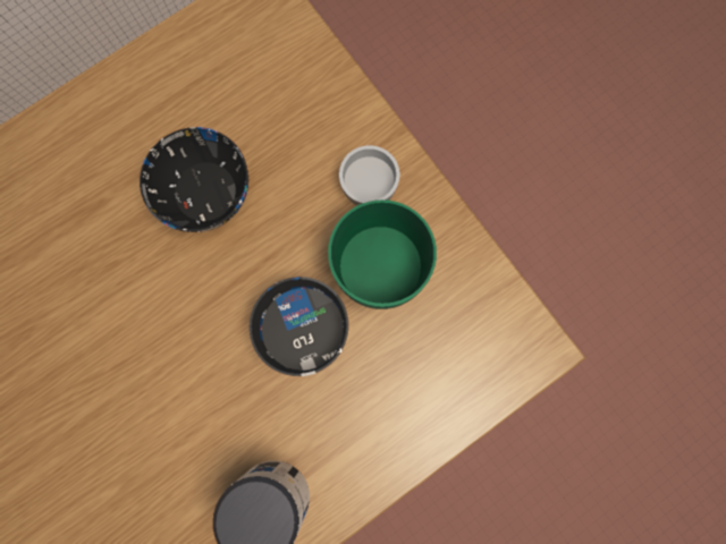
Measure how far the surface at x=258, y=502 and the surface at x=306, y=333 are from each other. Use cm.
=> 18
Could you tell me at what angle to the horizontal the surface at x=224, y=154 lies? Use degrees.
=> 59
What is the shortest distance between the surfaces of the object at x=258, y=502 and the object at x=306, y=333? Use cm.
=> 9
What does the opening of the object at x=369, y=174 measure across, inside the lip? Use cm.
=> 6
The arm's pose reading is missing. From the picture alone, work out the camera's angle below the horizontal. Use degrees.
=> 80
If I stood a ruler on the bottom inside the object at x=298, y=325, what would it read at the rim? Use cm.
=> 4
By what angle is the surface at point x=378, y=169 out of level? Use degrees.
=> 0
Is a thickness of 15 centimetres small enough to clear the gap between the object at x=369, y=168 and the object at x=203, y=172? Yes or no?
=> No
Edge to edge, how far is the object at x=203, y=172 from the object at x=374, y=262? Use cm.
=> 10
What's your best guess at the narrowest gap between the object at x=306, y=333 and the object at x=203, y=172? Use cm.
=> 8
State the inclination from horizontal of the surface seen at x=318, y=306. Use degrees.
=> 0
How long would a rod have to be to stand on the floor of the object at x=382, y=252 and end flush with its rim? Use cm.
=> 7
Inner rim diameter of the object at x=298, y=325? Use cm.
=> 9
